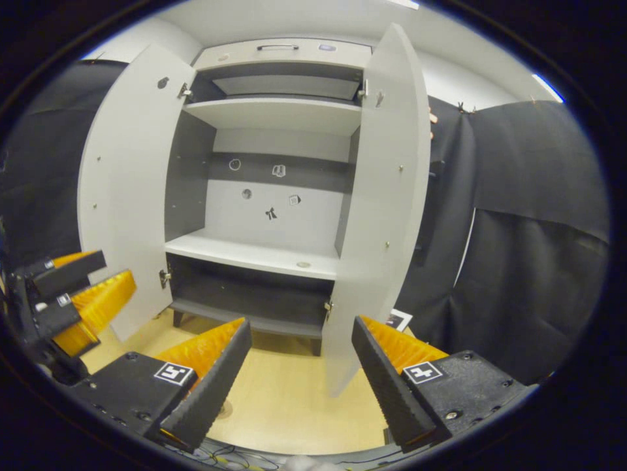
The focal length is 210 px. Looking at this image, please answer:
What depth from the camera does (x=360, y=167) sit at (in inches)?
16.10

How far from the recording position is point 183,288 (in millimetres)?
577

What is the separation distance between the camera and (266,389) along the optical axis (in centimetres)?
37.3

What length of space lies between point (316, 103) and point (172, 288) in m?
0.697

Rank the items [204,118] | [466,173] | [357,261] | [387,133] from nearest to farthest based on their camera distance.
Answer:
[387,133] < [357,261] < [204,118] < [466,173]

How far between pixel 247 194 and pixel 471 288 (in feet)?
3.944

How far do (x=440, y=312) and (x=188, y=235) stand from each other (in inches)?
53.94

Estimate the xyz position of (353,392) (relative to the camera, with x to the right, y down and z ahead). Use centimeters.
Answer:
(11.8, 47.0, 40.0)

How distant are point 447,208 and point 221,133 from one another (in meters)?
1.109

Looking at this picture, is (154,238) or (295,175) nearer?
(154,238)

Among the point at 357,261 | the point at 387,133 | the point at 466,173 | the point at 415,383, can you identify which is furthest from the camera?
the point at 466,173

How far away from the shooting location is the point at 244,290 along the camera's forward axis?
2.307 ft

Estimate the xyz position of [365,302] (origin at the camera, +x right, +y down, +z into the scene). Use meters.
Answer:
(0.074, 0.105, 0.273)

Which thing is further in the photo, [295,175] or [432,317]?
[432,317]

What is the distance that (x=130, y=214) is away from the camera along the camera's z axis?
312 mm

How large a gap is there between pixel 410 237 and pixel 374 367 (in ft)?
0.491

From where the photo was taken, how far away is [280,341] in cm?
57.4

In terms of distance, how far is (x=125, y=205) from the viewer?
11.57 inches

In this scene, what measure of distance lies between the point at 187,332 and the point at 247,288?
29.2cm

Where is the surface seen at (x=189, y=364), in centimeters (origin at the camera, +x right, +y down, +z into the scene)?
(-6.0, 7.3, 7.0)

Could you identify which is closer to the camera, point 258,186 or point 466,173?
point 258,186

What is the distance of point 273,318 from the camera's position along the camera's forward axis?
23.49 inches

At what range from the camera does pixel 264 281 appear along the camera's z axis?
779mm
